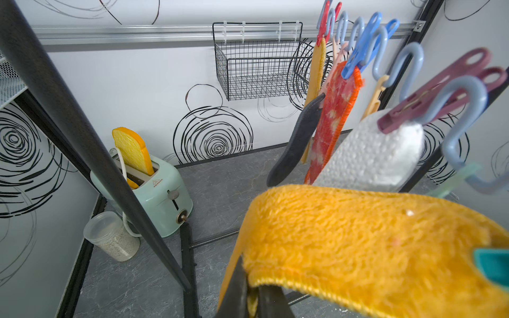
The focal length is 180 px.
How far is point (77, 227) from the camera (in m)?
0.52
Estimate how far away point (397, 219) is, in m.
0.07
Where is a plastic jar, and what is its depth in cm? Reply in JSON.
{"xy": [110, 236], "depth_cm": 38.8}
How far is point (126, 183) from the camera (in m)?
0.17
